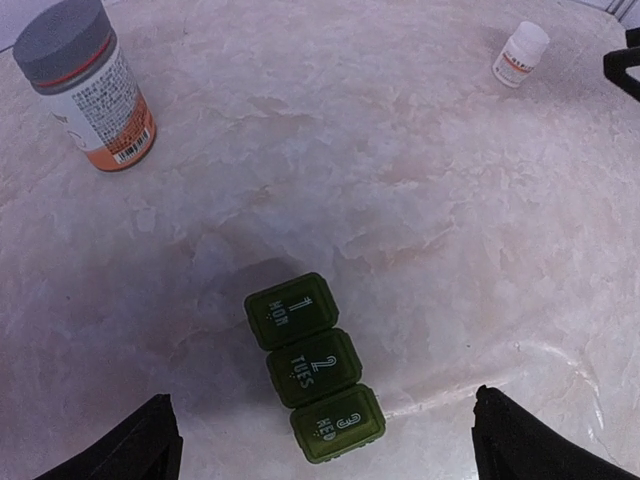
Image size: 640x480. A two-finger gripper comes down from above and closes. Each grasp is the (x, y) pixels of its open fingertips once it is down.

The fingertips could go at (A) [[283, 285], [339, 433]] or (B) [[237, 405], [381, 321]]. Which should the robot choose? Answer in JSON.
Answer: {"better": "B", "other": "finger_hits_object"}

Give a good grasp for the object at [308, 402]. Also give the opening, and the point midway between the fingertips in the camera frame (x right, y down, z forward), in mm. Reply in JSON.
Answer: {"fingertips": [[255, 391], [370, 345]], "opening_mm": 64, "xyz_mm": [-4, 66, 173]}

